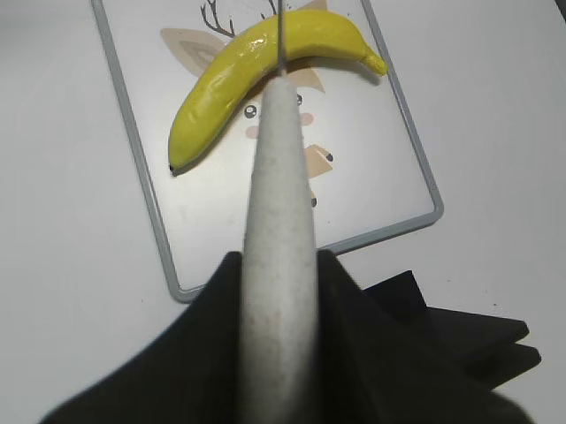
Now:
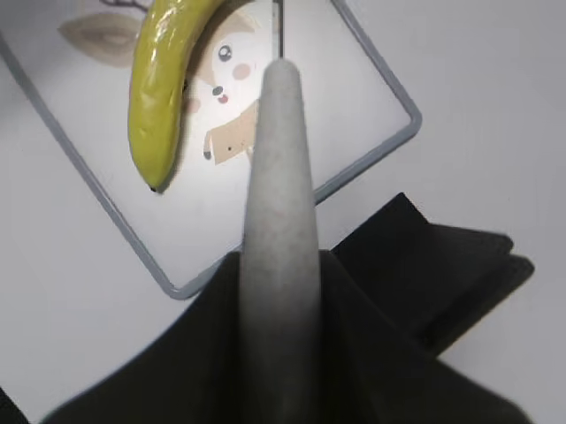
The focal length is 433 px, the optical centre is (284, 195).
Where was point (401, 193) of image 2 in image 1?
[409, 271]
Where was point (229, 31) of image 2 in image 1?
[304, 83]
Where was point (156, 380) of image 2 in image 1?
on the gripper
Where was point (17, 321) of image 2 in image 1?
[5, 274]
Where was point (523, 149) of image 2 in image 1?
[517, 266]
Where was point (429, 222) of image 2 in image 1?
[427, 305]
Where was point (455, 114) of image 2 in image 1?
[470, 218]
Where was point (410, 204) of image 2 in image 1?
[415, 283]
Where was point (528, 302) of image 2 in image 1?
hidden
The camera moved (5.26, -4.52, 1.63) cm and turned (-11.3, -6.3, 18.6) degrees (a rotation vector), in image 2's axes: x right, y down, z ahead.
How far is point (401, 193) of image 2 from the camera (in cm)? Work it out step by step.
Match in image 1: (409, 271)
Lens distortion: small
Corrected for the turn = (409, 271) rotated by (11.3, 6.3, -18.6) degrees = (466, 134)
Shift in x = 466 − 401 = 65 px
Pixels from centre = 466 − 284 = 182 px
Depth = (focal length × move right − pixels from centre × move ahead) / shift = (433 × 5.26 − 182 × 1.63) / 65 = (2277.58 − 296.66) / 65 = 1980.92 / 65 = 30.5 cm
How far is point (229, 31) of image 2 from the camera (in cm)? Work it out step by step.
Match in image 1: (304, 83)
Lens distortion: small
Corrected for the turn = (304, 83) rotated by (11.3, 6.3, -18.6) degrees = (300, -23)
Shift in x = 300 − 229 = 71 px
Pixels from centre = 300 − 284 = 16 px
Depth = (focal length × move right − pixels from centre × move ahead) / shift = (433 × 5.26 − 16 × 1.63) / 71 = (2277.58 − 26.08) / 71 = 2251.5 / 71 = 31.7 cm
